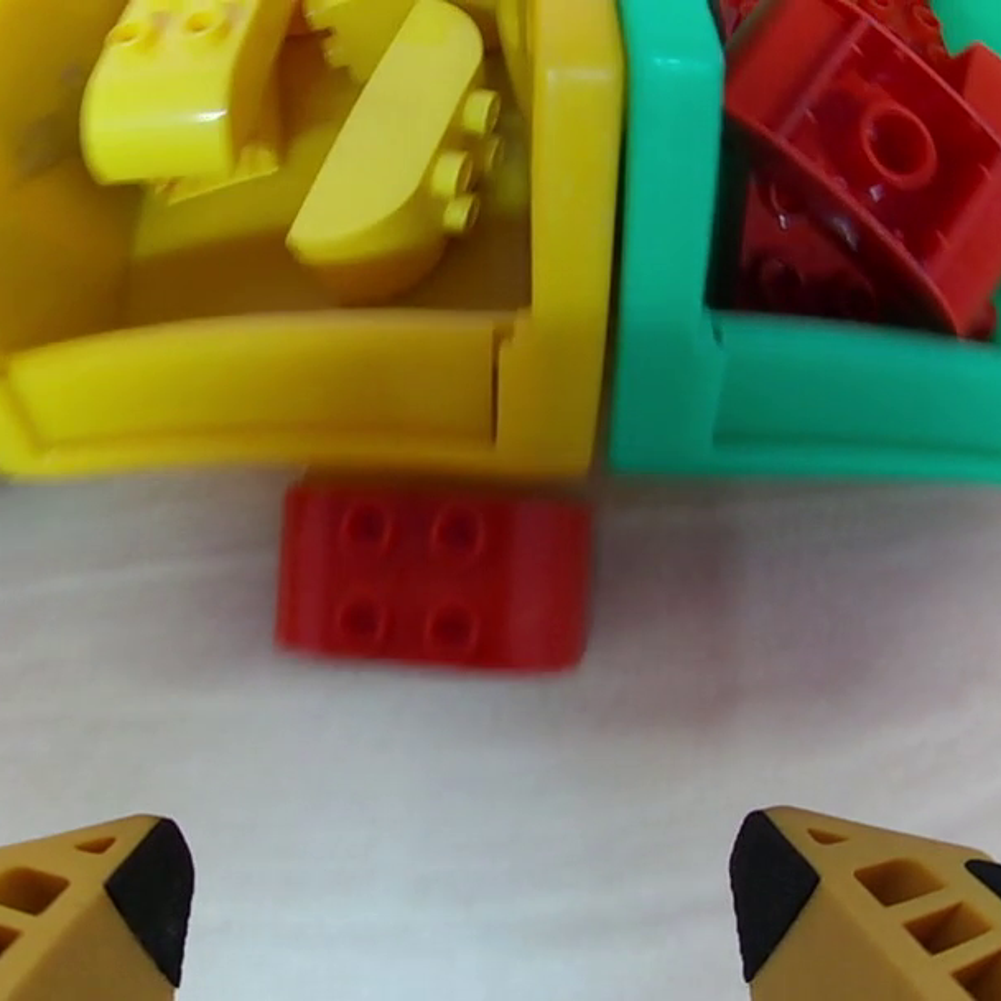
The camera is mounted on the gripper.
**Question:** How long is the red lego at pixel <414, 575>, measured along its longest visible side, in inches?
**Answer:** 2.3

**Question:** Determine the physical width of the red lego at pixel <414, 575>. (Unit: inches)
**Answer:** 1.2

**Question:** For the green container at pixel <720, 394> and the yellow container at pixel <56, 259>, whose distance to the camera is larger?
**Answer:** yellow container

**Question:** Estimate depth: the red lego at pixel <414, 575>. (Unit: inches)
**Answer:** 4.8

